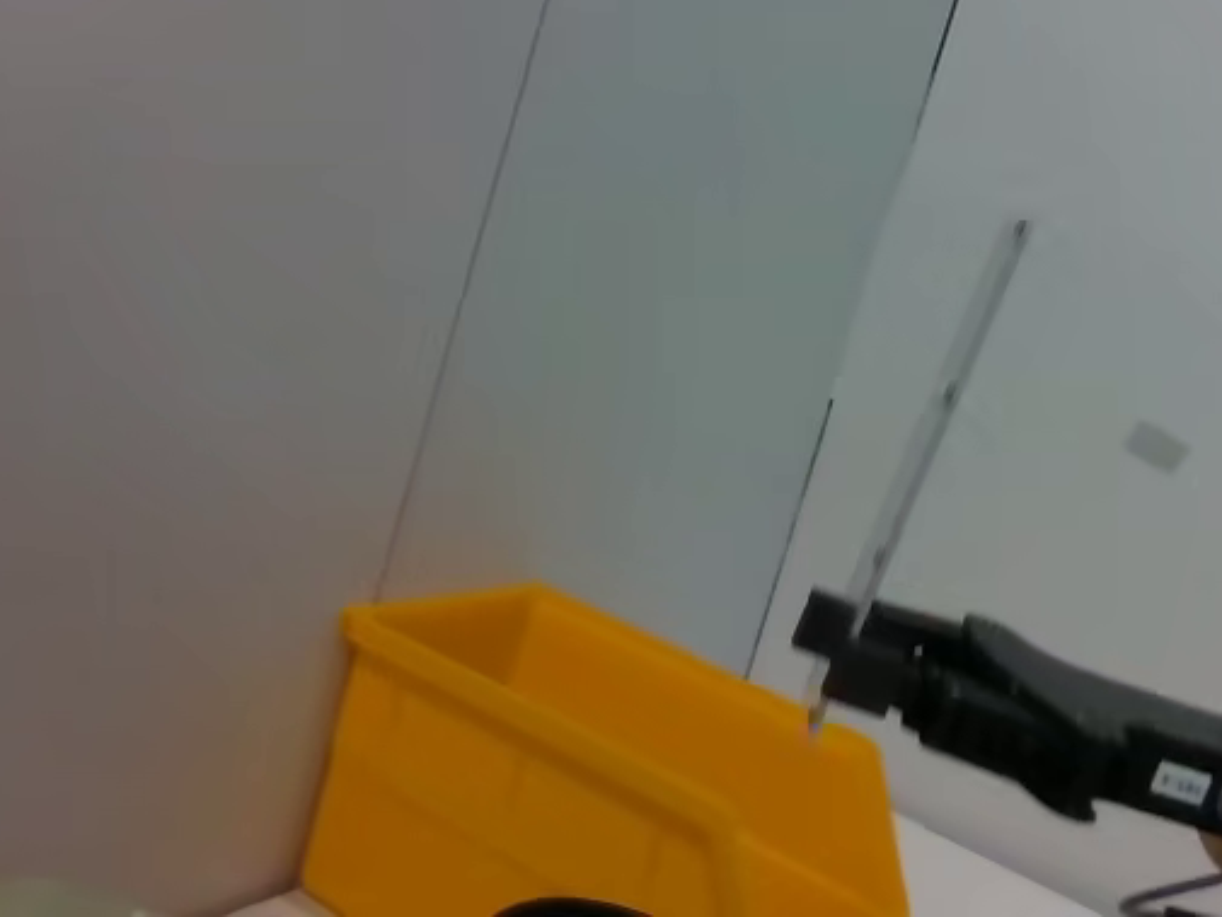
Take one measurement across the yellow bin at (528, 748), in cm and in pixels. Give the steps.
Physical span ≈ 22.1 cm
Opposite edges: (332, 751), (874, 751)
Span in pixels = 874 - 332 = 542 px
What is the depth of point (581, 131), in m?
0.628
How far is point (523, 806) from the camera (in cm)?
54.5
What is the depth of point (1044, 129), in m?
0.905
